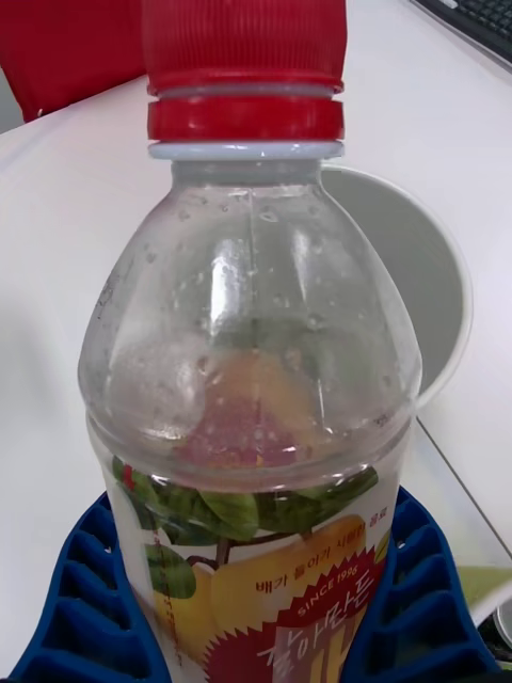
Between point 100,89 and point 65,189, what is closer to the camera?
point 65,189

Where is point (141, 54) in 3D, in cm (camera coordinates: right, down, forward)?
(-17.8, -46.7, 66.7)

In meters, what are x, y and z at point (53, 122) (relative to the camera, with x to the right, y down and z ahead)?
(-0.319, -0.359, 0.669)

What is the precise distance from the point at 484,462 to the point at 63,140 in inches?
28.91

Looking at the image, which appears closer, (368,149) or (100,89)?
(368,149)

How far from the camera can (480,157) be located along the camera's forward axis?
1.883ft

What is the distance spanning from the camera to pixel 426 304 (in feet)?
1.04

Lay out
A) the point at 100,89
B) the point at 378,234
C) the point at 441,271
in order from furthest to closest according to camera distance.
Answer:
the point at 100,89 → the point at 378,234 → the point at 441,271

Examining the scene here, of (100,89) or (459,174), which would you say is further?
(100,89)

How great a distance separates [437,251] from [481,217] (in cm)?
31.4

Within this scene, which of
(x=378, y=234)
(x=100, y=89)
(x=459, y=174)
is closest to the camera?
(x=378, y=234)

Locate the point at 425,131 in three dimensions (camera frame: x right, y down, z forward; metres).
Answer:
(0.251, -0.309, 0.601)

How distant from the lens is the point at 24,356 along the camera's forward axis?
1.685 ft

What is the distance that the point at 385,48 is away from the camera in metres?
0.68

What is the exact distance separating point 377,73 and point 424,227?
0.50 metres

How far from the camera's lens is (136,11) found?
0.61 metres

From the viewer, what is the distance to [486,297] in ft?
1.64

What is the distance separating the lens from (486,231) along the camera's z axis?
1.742 feet

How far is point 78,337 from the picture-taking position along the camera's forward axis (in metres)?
0.52

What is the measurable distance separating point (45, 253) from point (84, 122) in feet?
0.82

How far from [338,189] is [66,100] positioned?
0.58 m

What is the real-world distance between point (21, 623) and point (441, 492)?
0.44 meters

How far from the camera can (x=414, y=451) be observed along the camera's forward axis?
0.45m
